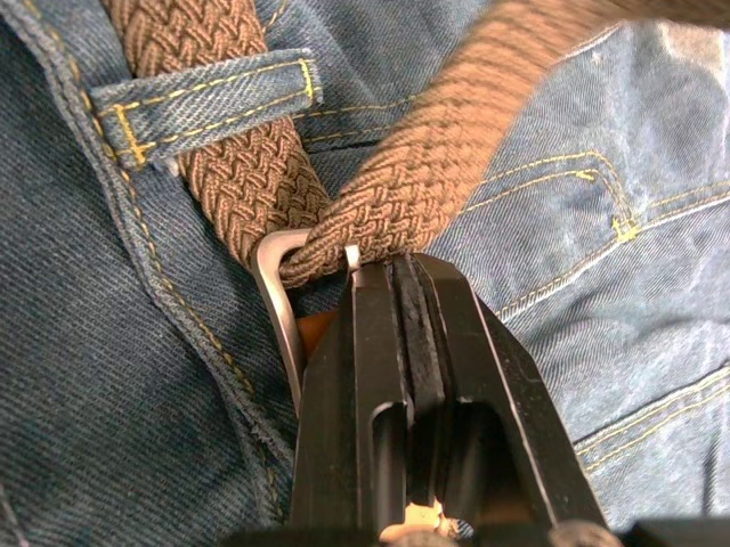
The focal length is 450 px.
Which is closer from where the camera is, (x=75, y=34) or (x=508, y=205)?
(x=75, y=34)

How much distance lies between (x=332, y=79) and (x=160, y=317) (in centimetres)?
7.3

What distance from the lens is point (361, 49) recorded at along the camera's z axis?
124 mm

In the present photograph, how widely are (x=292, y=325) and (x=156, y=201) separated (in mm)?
38

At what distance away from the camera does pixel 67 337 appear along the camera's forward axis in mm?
82

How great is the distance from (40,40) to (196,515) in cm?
9.1

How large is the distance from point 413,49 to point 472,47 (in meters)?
0.051

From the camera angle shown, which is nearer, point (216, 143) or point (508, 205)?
point (216, 143)

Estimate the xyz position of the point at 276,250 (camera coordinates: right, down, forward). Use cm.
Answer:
(-1.8, -0.4, 8.8)

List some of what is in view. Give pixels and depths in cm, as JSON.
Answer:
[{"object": "buckle", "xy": [274, 296], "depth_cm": 8.6}]

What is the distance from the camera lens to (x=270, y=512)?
3.54 inches

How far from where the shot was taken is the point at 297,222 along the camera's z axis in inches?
3.78

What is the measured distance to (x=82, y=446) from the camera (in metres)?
0.081

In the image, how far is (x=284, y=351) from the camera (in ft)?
0.282

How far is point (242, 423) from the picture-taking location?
91mm

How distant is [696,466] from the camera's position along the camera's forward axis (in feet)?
0.570

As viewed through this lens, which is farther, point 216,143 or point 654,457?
point 654,457

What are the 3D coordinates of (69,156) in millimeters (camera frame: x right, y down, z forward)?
(-58, -23, 85)
